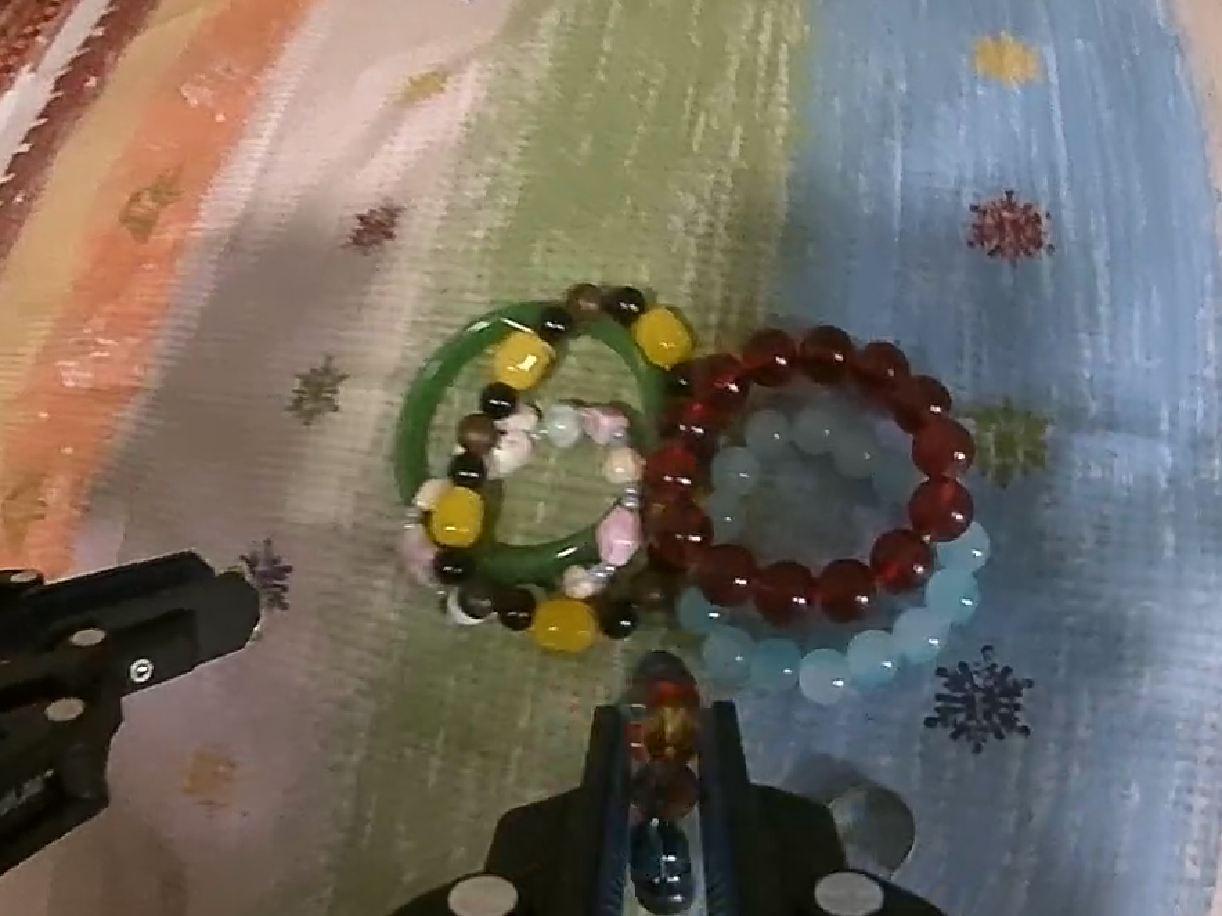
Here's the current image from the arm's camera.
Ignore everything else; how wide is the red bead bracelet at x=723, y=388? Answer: About 2.7 in
